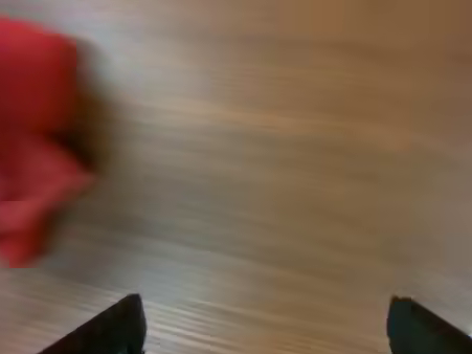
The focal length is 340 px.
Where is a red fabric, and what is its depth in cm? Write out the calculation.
Pixel: (13, 176)
Edge pixels: (16, 21), (16, 265)
Apparent span = 265 − 21 = 244 px
Real span ≈ 16.7 cm
Distance = focal length × real span ÷ apparent span = 340 × 16.7 ÷ 244 = 23.3 cm
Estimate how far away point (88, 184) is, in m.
0.235
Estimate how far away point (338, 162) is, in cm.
20.2
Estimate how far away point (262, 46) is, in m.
0.201
